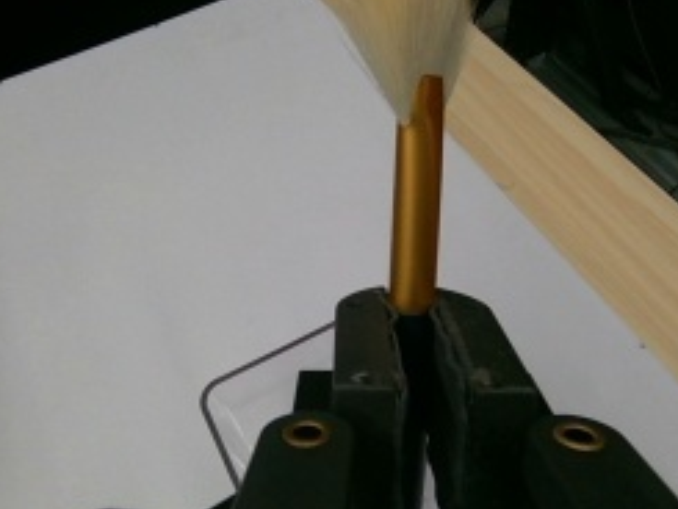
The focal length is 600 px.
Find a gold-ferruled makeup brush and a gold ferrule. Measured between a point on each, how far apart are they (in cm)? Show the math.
Gold-ferruled makeup brush: at (408, 15), depth ≈ 8.8 cm
Gold ferrule: at (419, 134), depth ≈ 9.2 cm
Offset in the image plane ≈ 1.7 cm
Depth offset = 9.2 - 8.8 = 0.4 cm
Total distance = √(offset in the image plane² + depth offset²) = √(1.7² + 0.4²) = 1.7 cm
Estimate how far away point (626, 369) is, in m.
0.292
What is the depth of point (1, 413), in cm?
29.9
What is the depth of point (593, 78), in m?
1.401
